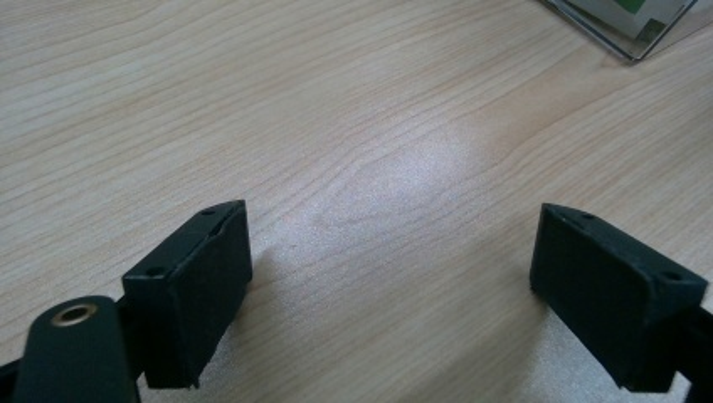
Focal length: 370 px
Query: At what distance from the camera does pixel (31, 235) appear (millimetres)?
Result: roughly 113 millimetres
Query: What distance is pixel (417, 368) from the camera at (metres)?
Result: roughly 0.102 metres
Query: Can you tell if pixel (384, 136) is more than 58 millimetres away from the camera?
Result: yep
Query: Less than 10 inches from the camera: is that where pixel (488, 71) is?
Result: yep
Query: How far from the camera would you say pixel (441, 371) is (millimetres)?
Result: roughly 101 millimetres
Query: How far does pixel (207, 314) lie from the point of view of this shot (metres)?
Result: roughly 0.071 metres
